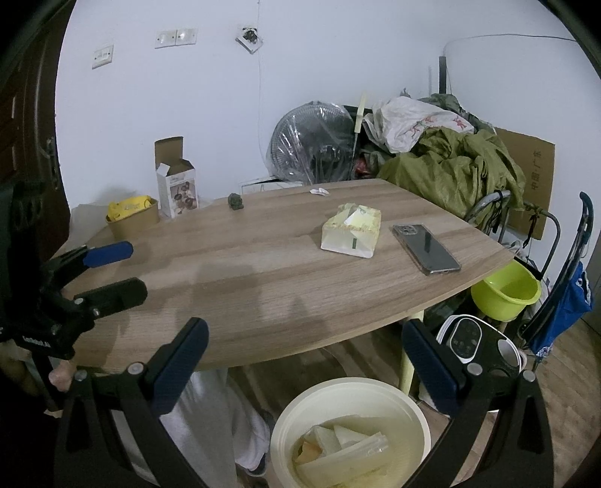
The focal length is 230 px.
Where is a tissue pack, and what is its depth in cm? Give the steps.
Location: (351, 235)
Edges: (324, 224), (379, 234)
Apparent span = √((379 − 324)² + (234 − 224)²) = 56 px
Physical span ≈ 9.3 cm
Distance = focal length × physical span ÷ apparent span = 230 × 9.3 ÷ 56 = 38.2 cm
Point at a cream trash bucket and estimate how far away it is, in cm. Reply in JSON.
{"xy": [353, 387], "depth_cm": 31.7}
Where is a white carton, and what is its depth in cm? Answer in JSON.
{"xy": [177, 190], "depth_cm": 53.9}
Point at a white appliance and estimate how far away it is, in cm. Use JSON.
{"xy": [470, 342], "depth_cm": 57.7}
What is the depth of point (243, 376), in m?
0.879
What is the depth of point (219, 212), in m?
0.583
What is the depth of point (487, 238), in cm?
41.4
